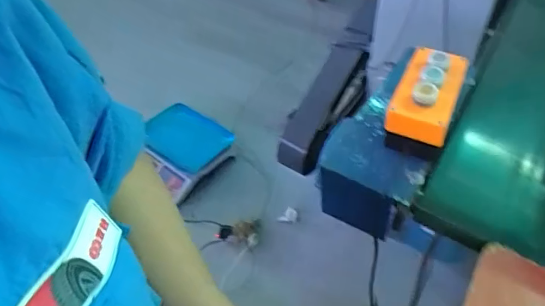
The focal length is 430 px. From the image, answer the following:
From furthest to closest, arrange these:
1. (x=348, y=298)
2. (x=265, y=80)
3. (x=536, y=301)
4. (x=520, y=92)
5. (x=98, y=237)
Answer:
(x=265, y=80) > (x=348, y=298) > (x=520, y=92) > (x=536, y=301) > (x=98, y=237)

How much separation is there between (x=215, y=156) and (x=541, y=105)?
44.48 inches

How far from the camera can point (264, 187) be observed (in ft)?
5.042

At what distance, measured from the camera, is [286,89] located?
1.920 meters

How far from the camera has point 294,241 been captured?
1.427 metres

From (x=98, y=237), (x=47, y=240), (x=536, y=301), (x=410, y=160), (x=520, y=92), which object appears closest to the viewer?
(x=47, y=240)

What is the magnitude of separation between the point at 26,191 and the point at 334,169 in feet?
1.238

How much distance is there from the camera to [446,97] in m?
0.507

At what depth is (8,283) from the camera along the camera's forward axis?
193mm

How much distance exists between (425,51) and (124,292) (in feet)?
1.553

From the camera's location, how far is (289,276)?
4.593 ft

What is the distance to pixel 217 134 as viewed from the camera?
1.607m

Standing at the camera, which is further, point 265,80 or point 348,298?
point 265,80

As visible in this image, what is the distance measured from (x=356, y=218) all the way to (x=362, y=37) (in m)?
0.899

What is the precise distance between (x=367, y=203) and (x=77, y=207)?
38.2cm

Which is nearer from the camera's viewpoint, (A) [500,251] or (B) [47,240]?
(B) [47,240]

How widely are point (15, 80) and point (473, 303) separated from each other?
1.439 ft

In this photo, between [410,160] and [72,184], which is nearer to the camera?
[72,184]

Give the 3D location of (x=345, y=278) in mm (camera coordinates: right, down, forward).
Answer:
(227, 374, 1301)

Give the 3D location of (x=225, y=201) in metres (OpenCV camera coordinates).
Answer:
(-0.150, 0.166, 1.565)

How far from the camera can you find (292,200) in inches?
58.99

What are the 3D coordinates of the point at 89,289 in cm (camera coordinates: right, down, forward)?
(-8.0, 6.1, 21.7)

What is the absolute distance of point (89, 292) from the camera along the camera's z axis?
0.217 m
